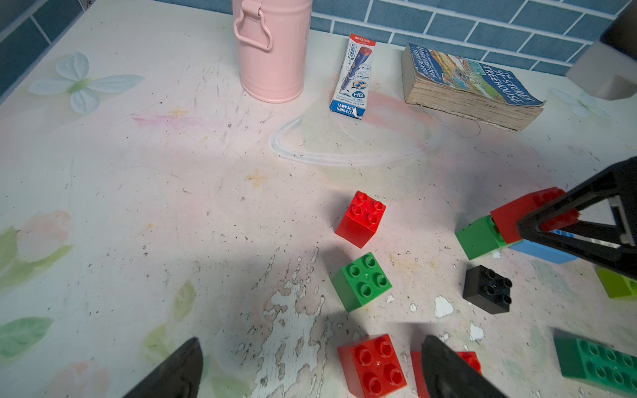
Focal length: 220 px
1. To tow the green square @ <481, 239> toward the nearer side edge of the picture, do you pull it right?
yes
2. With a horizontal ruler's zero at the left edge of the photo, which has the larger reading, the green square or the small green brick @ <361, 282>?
the green square
